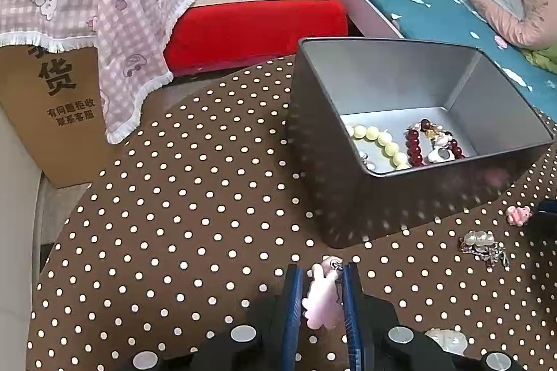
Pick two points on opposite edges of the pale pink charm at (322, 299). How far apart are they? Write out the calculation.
Actual span ≈ 2.7 cm
Edges: (321, 262), (323, 327)
Apparent span = sqrt((323 - 321)^2 + (327 - 262)^2) = 65 px
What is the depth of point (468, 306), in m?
0.170
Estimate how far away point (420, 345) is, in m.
0.068
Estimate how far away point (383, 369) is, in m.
0.066
